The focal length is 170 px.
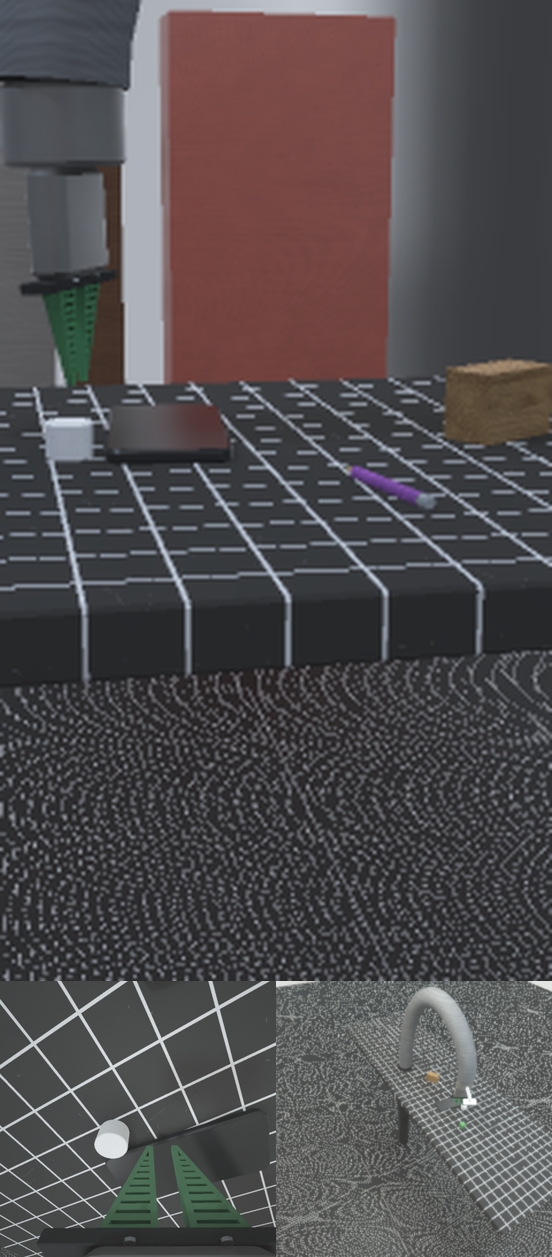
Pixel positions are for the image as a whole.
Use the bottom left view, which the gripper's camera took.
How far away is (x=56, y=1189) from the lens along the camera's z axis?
0.204m

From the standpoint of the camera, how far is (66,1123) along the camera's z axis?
0.155 metres

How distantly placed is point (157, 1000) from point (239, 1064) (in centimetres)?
7.3

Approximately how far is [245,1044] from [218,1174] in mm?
121

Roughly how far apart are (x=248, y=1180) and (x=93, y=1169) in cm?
16.8

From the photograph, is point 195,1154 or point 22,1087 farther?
point 195,1154

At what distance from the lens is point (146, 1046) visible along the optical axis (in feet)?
0.393

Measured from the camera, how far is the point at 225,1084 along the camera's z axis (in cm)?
13.2

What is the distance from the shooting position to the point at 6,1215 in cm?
23.4

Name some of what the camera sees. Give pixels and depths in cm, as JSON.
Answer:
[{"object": "phone", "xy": [207, 1149], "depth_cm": 15.6}, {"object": "cylinder", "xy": [112, 1139], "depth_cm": 13.7}]

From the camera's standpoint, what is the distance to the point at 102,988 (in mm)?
104

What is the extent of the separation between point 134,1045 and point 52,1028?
0.055 metres

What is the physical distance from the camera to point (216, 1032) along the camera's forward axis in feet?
0.374

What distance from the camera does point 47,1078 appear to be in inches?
5.28

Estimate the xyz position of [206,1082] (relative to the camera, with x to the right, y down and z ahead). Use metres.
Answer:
(0.053, -0.028, 0.132)

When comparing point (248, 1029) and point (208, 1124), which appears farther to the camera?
point (208, 1124)

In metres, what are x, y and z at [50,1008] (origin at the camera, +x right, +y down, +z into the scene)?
(-0.055, -0.070, 0.110)
